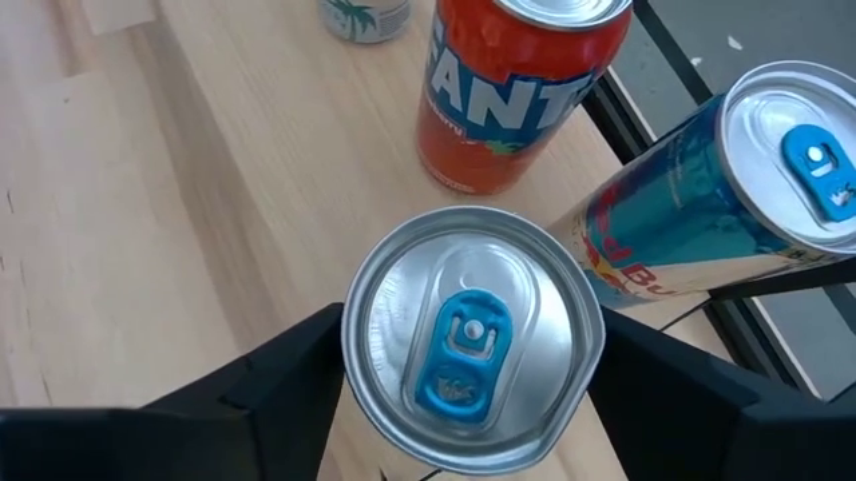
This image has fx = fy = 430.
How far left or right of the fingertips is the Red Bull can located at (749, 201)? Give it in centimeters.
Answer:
Looks like 7.0 centimeters right.
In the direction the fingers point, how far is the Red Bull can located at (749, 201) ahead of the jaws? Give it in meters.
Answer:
0.008 meters from the fingertips.
